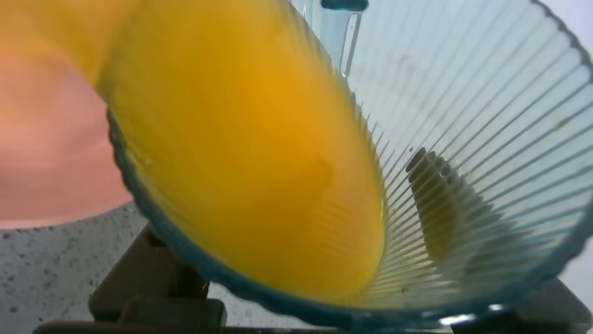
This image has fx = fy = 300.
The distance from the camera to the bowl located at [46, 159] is 14.4cm.
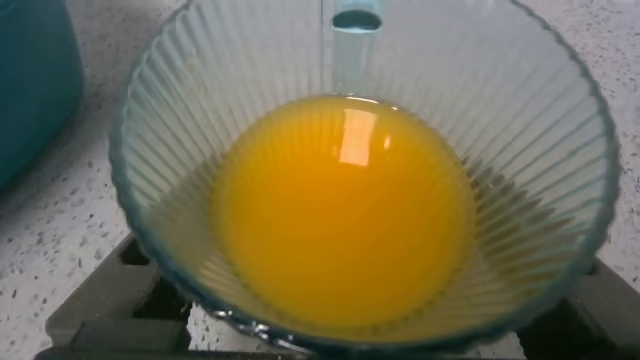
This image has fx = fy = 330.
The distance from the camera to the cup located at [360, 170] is 12.4cm.
